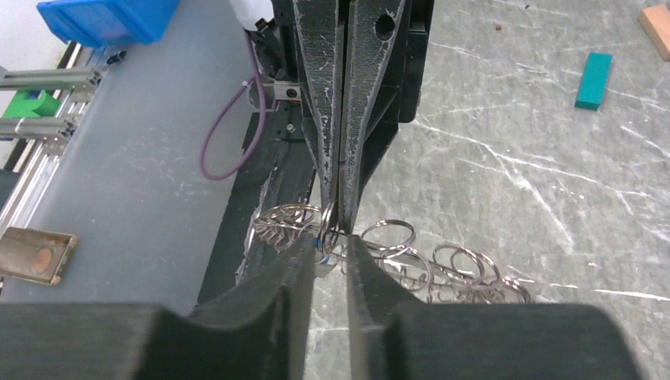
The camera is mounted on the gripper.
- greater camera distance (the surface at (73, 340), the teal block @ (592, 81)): The teal block @ (592, 81).
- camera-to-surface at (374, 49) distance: 14.6 cm.
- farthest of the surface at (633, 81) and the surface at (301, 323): The surface at (633, 81).
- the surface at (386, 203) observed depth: 47.3 cm.
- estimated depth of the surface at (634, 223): 38.3 cm.
